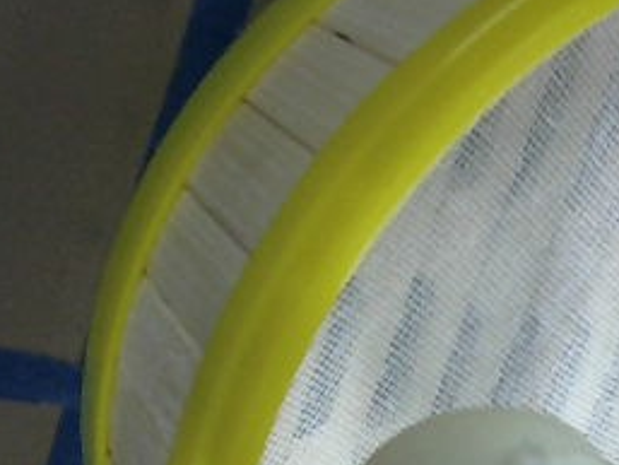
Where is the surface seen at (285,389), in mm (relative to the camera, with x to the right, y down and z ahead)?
(-3, 22, 156)

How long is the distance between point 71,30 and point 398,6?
0.056m

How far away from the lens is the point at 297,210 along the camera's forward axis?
15.8 cm

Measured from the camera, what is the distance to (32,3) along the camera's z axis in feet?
0.627

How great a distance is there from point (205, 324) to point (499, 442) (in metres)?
0.054

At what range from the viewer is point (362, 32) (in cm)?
17.6

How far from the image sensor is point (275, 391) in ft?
0.511

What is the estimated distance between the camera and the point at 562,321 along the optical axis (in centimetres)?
22.2

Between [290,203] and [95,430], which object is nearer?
[290,203]

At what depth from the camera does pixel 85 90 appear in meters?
0.199

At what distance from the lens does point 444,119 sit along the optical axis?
0.154 metres

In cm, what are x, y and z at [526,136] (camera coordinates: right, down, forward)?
(3.9, -1.8, 20.1)

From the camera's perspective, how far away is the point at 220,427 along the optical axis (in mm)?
159

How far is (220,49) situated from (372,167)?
0.061 metres

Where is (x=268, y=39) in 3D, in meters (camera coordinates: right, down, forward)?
(-0.007, -0.033, 0.195)

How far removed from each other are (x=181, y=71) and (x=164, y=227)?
0.095 ft

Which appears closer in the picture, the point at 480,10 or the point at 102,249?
the point at 480,10

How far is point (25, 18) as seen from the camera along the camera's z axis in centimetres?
19.1

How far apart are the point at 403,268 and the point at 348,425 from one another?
0.106 feet

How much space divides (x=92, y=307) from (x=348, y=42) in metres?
0.072
